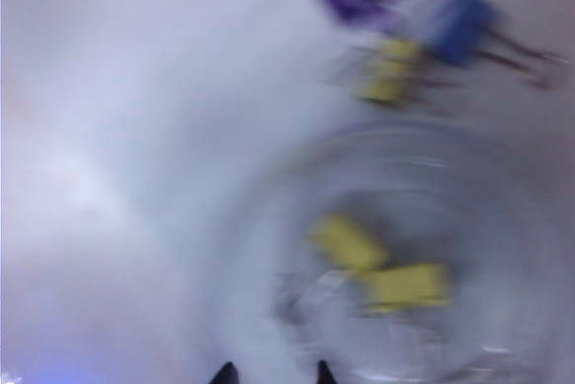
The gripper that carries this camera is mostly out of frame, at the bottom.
The blue clip at x=462, y=19 is positioned to the gripper's right.
